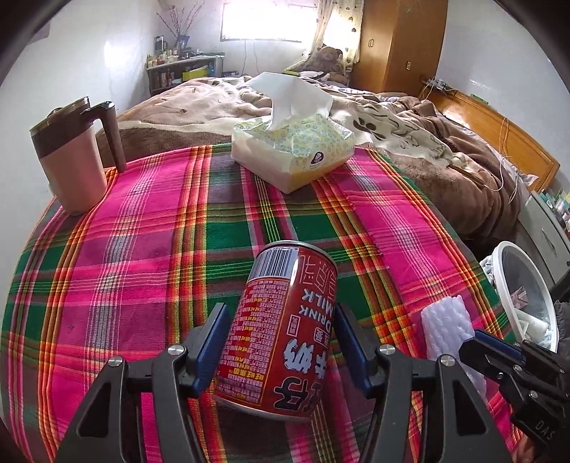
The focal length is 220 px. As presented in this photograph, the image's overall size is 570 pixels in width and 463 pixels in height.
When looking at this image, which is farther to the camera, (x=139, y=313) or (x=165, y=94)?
(x=165, y=94)

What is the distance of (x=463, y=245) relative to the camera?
0.677 feet

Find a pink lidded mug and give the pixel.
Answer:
(71, 167)

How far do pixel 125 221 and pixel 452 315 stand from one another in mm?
297

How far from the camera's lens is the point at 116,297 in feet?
0.424

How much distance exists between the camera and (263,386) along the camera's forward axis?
7.3 cm

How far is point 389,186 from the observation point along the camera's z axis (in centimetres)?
25.8

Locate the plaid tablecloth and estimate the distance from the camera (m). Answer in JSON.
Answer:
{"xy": [143, 249], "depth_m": 0.161}

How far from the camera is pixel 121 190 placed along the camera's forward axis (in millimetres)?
209

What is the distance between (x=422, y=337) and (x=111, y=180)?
39.0 cm

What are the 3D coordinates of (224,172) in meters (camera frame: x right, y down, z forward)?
(-0.067, -0.090, 0.237)

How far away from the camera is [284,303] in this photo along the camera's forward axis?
94 millimetres

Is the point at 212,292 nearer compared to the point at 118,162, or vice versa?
the point at 212,292

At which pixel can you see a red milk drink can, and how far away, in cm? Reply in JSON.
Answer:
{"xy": [285, 331], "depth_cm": 8.6}

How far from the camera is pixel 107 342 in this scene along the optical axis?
0.107 metres

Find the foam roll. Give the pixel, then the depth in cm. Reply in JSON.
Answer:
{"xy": [447, 328], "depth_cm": 11.3}

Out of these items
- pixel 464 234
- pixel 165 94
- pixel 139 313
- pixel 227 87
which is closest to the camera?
pixel 139 313

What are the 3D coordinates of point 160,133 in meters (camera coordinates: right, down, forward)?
(-0.274, -0.261, 0.383)

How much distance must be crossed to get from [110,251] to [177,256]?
7.2 centimetres

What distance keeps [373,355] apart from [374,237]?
14.2 cm

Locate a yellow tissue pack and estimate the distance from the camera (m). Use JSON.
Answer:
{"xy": [296, 153], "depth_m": 0.197}

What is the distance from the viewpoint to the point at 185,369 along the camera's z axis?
69 millimetres
